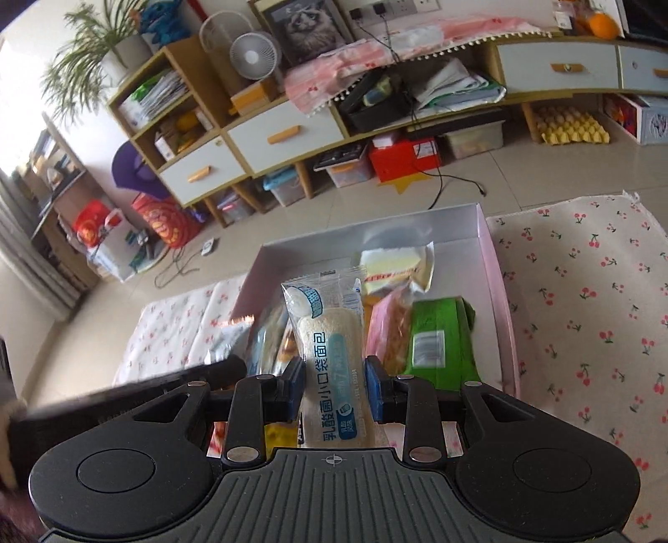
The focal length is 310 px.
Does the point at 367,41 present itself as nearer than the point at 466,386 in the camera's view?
No

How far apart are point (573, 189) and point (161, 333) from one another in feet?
3.436

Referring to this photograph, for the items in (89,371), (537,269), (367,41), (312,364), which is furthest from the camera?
(89,371)

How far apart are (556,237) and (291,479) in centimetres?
32.4

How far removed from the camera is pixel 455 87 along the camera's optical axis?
74.7 cm

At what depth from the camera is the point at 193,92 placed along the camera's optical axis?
2.694ft

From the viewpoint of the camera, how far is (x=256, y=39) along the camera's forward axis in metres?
0.763

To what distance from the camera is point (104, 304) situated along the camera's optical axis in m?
1.614

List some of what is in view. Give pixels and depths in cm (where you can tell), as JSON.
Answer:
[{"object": "pink box", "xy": [479, 221]}, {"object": "yellow cake pack", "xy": [396, 267], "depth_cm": 29.3}, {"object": "clear wrapper", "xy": [330, 346]}, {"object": "green pack", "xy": [438, 338], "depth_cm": 19.3}]

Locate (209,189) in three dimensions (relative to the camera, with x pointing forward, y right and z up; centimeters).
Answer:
(114.2, -50.6, 39.8)

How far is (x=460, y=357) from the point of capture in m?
0.175

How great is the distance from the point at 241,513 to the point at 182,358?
1.265ft

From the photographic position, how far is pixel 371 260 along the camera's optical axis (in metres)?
0.317

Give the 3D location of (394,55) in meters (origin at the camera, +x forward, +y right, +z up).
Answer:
(0.698, 0.169, 0.664)

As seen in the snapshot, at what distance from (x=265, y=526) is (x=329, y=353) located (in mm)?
90

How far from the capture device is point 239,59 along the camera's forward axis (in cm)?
83.3

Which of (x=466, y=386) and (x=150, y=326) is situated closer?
(x=466, y=386)

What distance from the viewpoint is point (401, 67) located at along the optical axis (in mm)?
815
